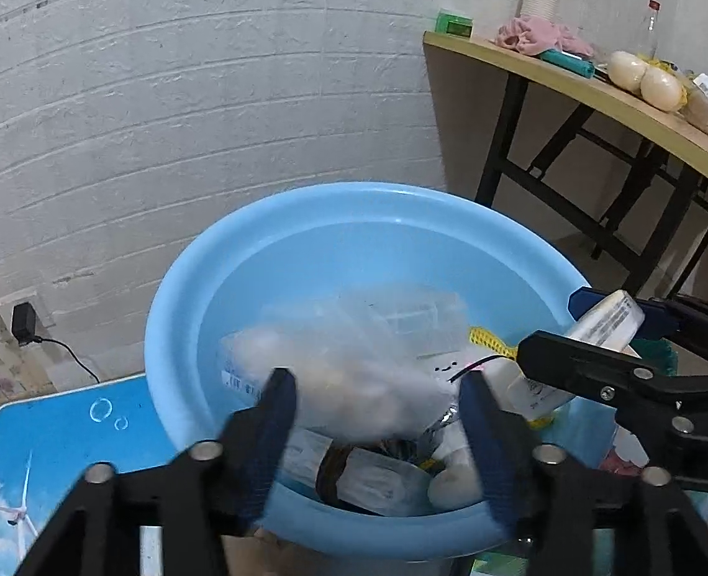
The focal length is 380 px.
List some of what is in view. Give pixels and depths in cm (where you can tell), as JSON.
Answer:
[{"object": "yellow net", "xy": [489, 342]}, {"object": "folding table", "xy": [622, 105], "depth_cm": 31.9}, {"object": "light blue basin", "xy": [374, 224], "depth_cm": 28.9}, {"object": "white printed package", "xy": [610, 320], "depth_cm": 13.5}, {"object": "blurred clear plastic bag", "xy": [355, 391]}]

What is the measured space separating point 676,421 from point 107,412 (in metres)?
0.31

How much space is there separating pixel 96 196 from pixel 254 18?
0.37m

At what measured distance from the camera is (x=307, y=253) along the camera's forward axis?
279 millimetres

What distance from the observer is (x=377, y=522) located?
4.36 inches

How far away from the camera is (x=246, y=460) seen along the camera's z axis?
7.5cm

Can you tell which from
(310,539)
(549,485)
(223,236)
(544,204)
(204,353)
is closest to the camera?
(549,485)

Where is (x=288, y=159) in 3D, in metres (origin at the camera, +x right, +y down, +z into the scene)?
(-0.119, -0.228, 0.647)

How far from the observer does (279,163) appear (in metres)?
0.65

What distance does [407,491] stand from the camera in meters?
0.14

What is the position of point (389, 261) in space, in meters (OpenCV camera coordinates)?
(0.027, -0.020, 0.298)

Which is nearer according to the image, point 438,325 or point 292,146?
point 438,325

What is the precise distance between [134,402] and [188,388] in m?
0.12

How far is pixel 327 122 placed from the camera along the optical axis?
2.073 ft

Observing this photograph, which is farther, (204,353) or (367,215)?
(367,215)

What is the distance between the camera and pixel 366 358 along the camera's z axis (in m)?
0.17

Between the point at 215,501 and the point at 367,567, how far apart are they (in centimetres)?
15.5

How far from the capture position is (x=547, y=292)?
9.22 inches
